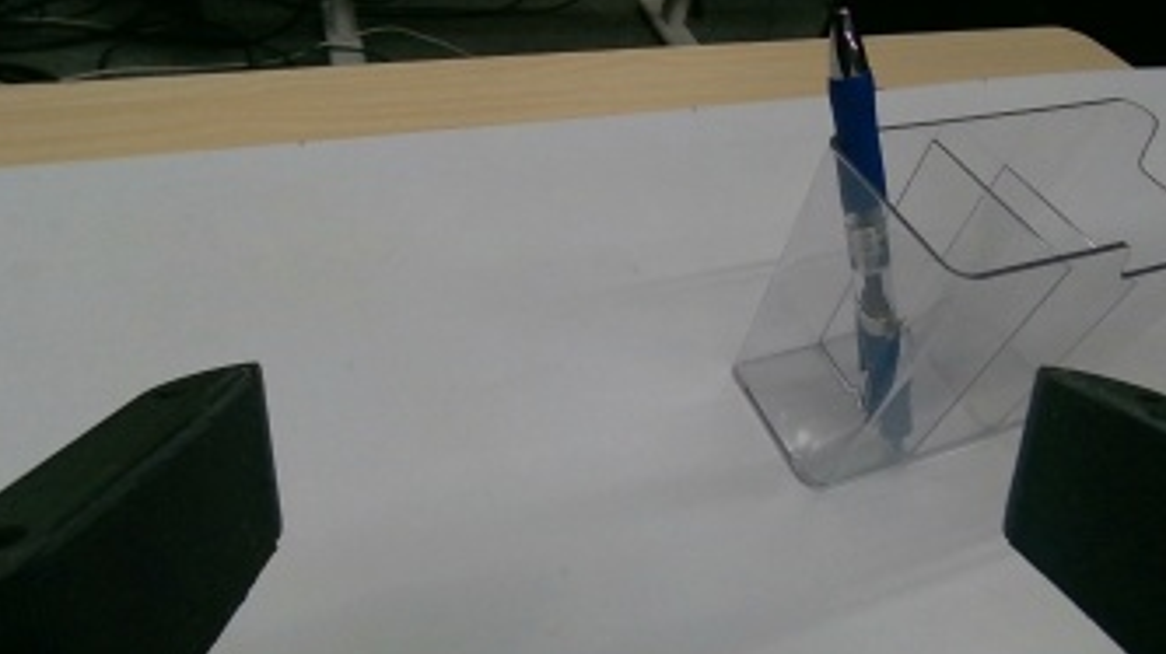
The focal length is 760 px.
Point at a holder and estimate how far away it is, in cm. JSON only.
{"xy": [1038, 271], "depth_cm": 19.4}
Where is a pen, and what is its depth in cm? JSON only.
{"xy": [852, 82], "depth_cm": 20.3}
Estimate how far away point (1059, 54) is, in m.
0.542
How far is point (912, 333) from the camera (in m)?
0.207
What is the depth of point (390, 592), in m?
0.219
